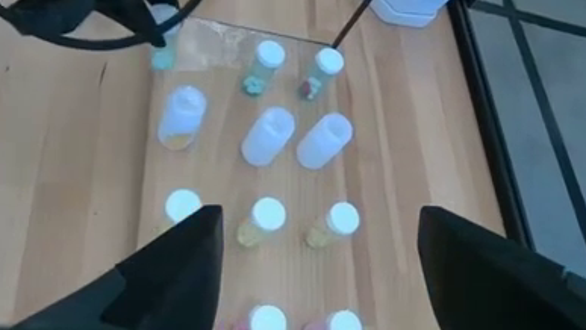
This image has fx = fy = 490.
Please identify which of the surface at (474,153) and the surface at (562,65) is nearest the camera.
the surface at (474,153)
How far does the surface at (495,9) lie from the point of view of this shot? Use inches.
94.5 in
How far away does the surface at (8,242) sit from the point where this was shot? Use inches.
15.8 in
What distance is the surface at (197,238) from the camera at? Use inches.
3.4 in
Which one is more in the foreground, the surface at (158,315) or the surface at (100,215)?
the surface at (158,315)
